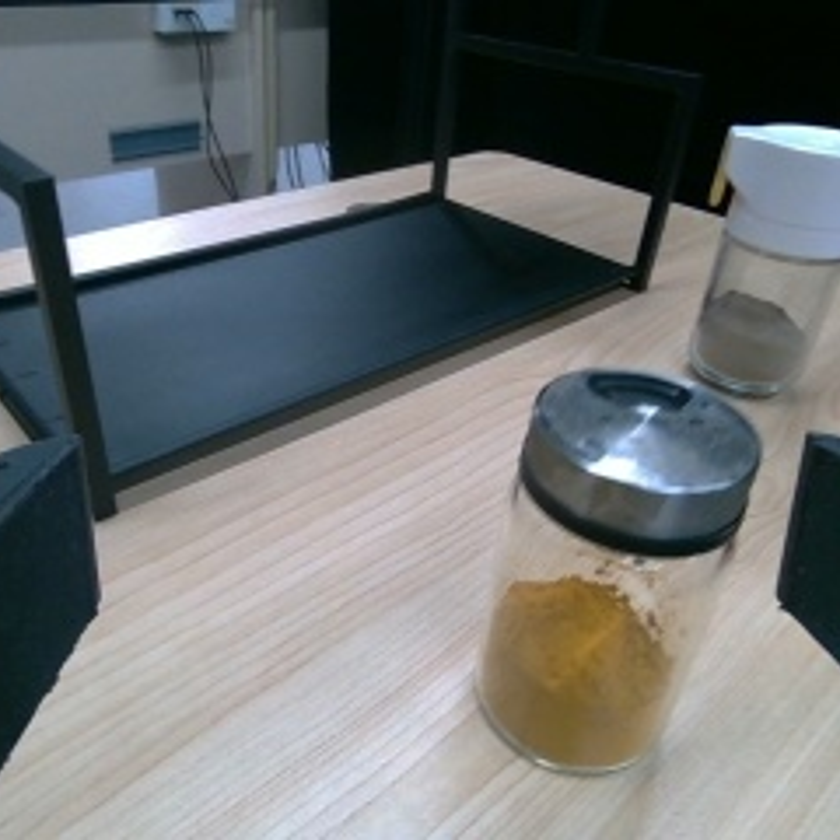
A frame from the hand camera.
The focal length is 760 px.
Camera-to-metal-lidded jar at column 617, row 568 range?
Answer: Approximately 199 millimeters.
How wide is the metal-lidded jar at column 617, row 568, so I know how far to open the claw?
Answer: Approximately 59 millimeters.
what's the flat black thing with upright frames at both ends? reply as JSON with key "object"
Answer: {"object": "black rack"}
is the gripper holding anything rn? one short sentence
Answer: No, the gripper isn't holding anything.
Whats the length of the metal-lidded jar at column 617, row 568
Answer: Approximately 125 millimeters.
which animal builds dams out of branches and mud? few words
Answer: The beaver.
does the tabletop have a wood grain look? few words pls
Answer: Yes, light wood grain.
